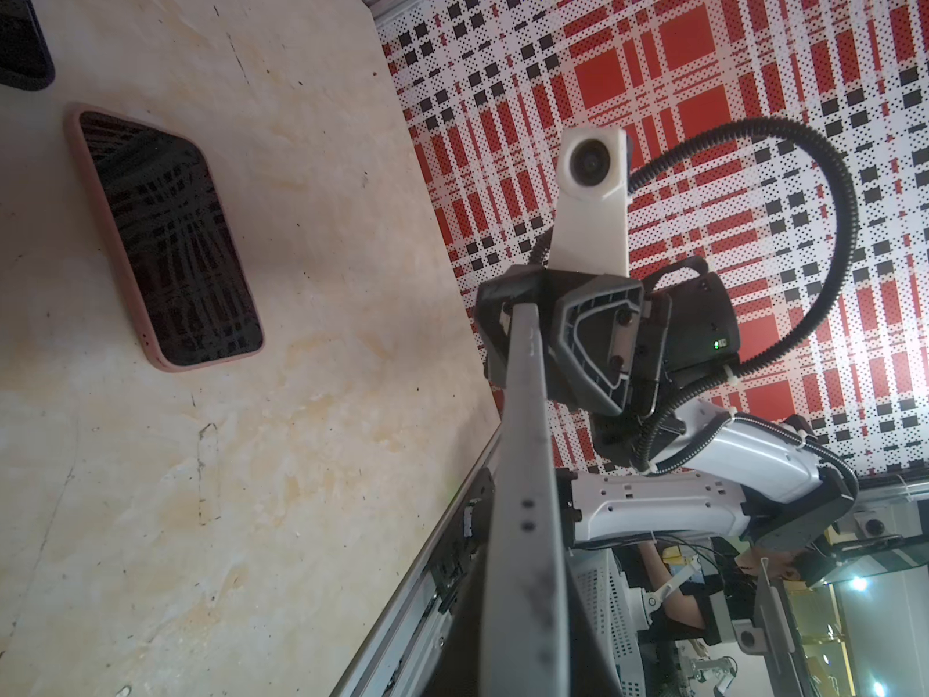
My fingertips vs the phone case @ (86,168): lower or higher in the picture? lower
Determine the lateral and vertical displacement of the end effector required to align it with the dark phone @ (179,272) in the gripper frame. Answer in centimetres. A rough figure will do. left: 21; up: 1
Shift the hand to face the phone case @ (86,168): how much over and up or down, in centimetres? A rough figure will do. left: 24; up: 7
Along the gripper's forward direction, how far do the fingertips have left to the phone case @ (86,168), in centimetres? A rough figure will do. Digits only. 18
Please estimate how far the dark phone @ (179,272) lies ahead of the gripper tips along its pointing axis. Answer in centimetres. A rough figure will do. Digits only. 18
